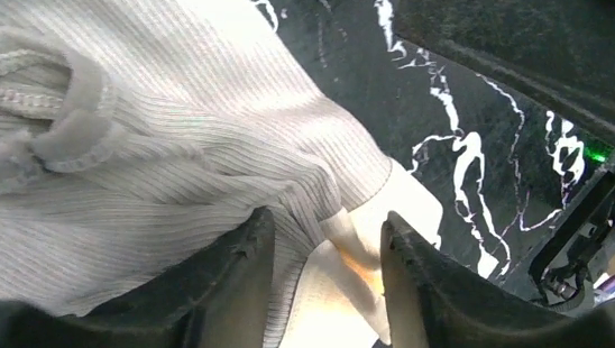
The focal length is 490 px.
Checking: how far is the spot at (430, 167) from my camera right now? A rough figure will do. Reply in plain English.
The estimated depth of the spot at (430, 167) from the camera is 199 mm.
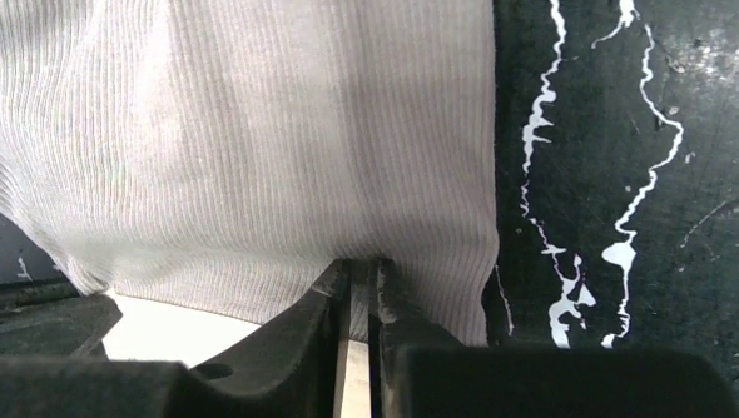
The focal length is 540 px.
Checking: how far is the spot at (444, 314) from my camera right now? A rough figure will do. Reply in plain English.
The estimated depth of the spot at (444, 314) from the camera is 146 mm.
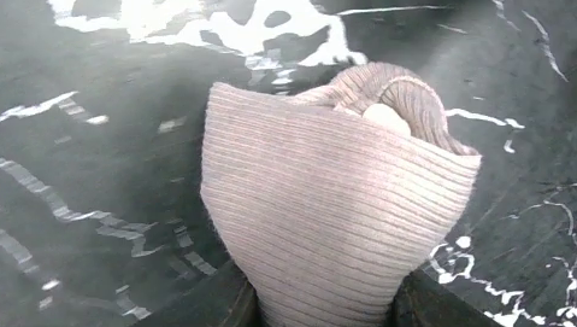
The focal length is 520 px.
Checking: how far is the spot at (471, 75) from my camera right now? A rough figure will do. Reply in plain English.
The estimated depth of the spot at (471, 75) from the camera is 164 mm.
